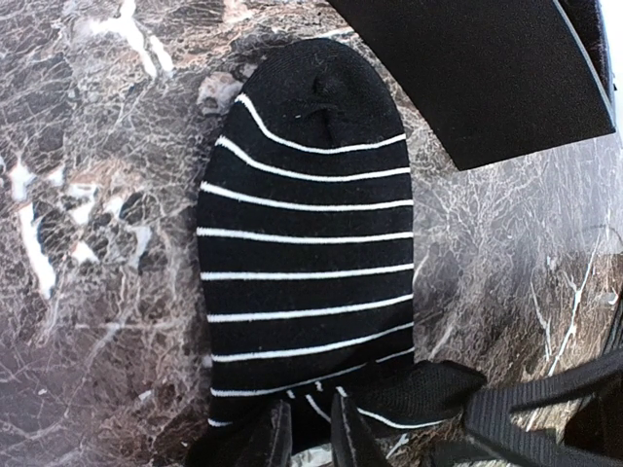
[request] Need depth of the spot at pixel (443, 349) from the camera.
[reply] The camera is 13.1 cm from the spot at pixel (443, 349).
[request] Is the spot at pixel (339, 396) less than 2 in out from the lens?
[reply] no
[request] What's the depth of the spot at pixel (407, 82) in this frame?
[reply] Maybe 12.6 cm.
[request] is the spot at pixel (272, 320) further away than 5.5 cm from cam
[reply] yes
